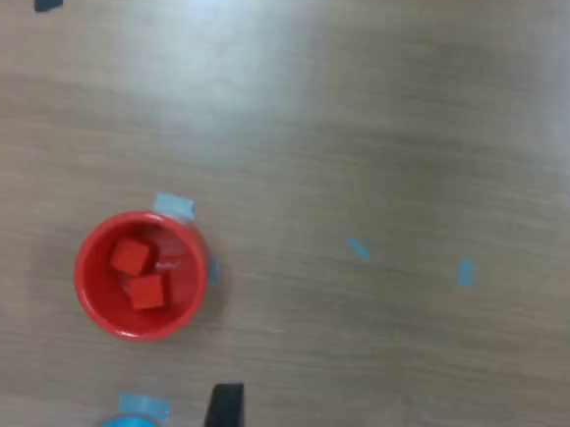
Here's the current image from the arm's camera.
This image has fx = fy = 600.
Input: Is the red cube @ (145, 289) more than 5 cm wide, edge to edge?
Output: no
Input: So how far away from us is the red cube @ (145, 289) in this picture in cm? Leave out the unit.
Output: 48.1
